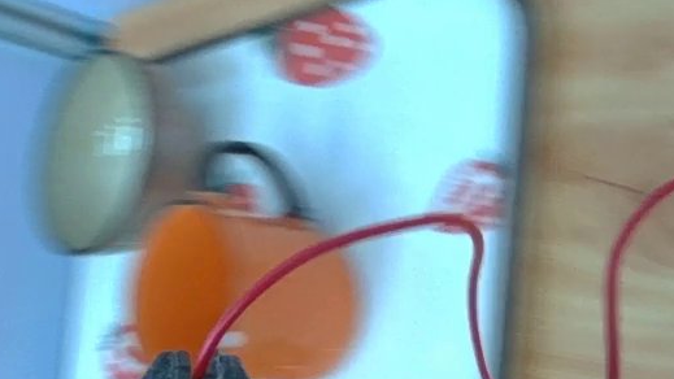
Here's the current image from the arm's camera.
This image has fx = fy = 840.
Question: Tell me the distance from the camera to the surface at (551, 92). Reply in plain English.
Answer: The camera is separated from the surface at (551, 92) by 377 millimetres.

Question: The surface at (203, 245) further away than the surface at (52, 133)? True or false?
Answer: False

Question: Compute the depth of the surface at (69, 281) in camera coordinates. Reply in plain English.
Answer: Along the camera's viewing axis, the surface at (69, 281) is 662 millimetres out.

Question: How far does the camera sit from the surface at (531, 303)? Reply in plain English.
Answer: The range from the camera to the surface at (531, 303) is 362 millimetres.

